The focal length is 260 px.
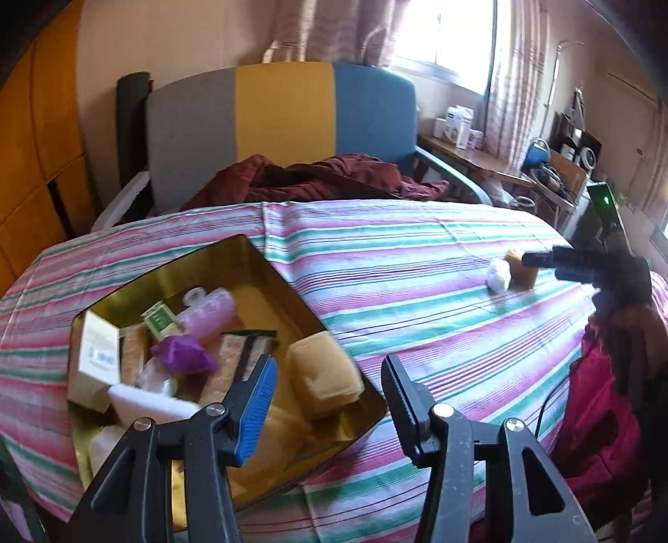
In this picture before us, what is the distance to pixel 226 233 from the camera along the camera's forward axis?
410 millimetres

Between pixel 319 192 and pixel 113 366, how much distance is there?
537 millimetres

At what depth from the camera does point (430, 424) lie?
0.074 m

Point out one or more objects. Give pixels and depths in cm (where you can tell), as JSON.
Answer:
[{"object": "red garment", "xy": [600, 417]}, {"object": "purple bag", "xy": [184, 354], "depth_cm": 20.3}, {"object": "gold tin", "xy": [266, 266], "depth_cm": 28.8}, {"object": "wooden desk", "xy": [479, 158], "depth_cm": 102.0}, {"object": "yellow sponge", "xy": [325, 376], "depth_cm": 17.2}, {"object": "pink case", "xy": [208, 312], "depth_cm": 25.2}]

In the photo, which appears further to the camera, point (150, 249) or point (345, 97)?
point (345, 97)

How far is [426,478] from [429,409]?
6.41 inches

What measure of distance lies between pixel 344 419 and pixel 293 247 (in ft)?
0.884

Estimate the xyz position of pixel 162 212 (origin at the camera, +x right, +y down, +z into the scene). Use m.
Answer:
(-0.686, -0.327, 0.867)

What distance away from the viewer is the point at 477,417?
21.2 cm

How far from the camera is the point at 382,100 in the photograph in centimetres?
82.4

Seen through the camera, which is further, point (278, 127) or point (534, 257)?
point (278, 127)

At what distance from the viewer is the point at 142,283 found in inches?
10.49

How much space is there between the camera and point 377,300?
32.4 centimetres

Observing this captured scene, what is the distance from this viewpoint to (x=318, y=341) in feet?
0.628

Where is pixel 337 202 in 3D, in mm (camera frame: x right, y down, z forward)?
(19, -182, 505)

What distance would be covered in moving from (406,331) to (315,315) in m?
0.123

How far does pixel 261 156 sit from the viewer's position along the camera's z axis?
594 mm

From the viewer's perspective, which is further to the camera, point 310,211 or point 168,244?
point 310,211
